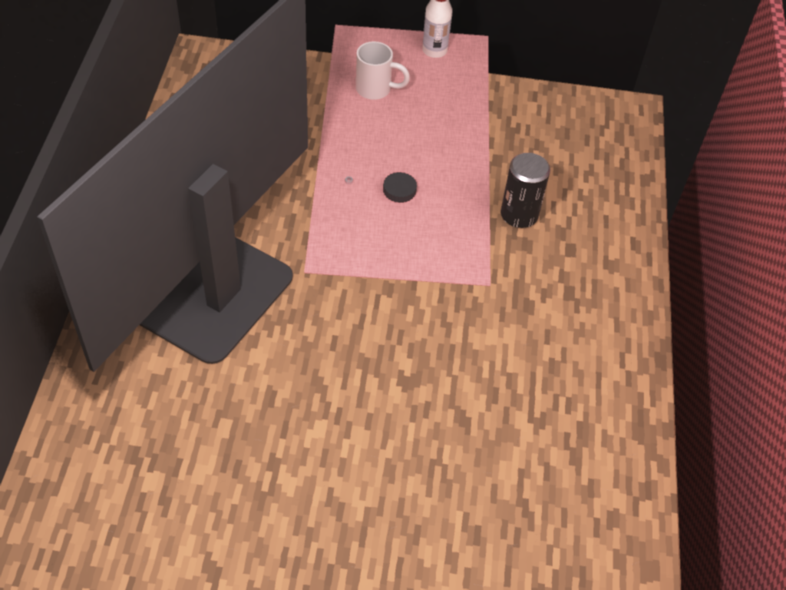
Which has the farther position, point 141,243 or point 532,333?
point 532,333

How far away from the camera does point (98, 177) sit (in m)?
1.20

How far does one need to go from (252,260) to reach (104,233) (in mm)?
421

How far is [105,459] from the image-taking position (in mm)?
1456

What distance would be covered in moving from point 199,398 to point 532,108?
845 millimetres

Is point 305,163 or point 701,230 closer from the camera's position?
point 305,163

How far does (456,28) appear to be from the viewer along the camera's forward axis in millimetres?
2296

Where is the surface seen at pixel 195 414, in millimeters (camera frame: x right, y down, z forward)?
(-289, 174, 1505)

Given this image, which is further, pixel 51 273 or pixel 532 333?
pixel 532 333

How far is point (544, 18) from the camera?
7.363ft

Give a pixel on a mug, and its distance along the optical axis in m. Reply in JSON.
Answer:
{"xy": [377, 71], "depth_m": 1.863}

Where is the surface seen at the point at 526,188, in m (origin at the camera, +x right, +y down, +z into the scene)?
(0.215, -0.172, 1.666)

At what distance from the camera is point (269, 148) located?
1.55 metres

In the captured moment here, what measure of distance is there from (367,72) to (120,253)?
0.72 metres

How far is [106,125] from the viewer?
165.5cm

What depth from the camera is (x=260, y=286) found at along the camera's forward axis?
5.369 ft

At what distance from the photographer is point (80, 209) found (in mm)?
1202

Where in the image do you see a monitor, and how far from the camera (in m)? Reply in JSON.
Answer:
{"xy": [187, 203], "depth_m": 1.414}

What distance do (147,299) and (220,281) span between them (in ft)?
0.47
